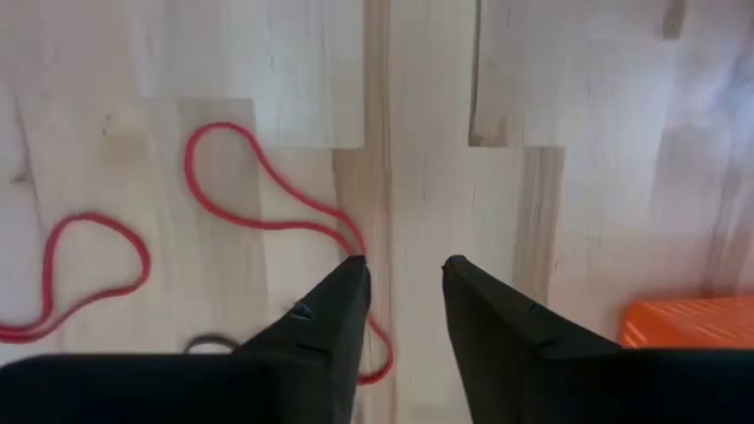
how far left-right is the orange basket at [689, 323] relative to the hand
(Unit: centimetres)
12.1 to the right
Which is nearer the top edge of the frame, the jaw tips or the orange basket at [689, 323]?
the jaw tips
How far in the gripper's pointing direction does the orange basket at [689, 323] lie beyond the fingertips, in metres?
0.036
